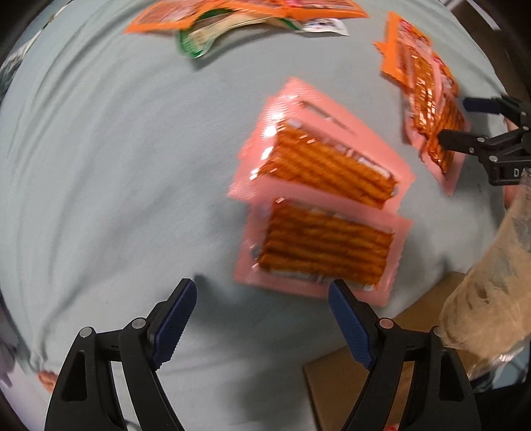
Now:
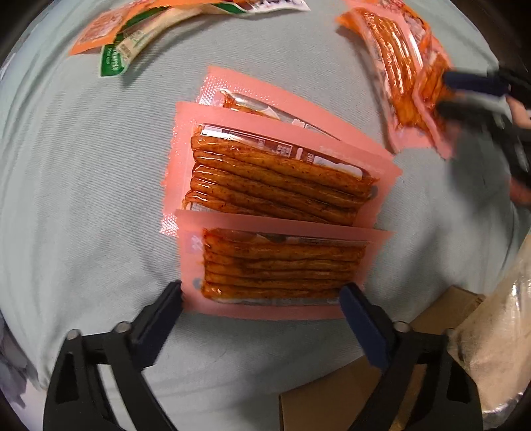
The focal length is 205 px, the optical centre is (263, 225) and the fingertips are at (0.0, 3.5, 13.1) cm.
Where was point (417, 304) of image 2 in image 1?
[425, 283]
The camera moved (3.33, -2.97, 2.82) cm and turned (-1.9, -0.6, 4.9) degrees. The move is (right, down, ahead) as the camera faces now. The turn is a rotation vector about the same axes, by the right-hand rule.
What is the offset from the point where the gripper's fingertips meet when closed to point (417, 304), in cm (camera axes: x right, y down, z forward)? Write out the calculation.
Match in image 1: (425, 283)
Lens distortion: too large to triangulate
Estimated depth ≈ 12.3 cm
Right of the camera ≈ 12.7 cm
Down from the camera ≈ 6.5 cm
From the fingertips = (right, down, depth) − fingertips = (12.7, 6.5, 12.3) − (0.0, 3.5, 13.1) = (12.7, 3.0, -0.8) cm
Would the fingertips close on that exact spot? no
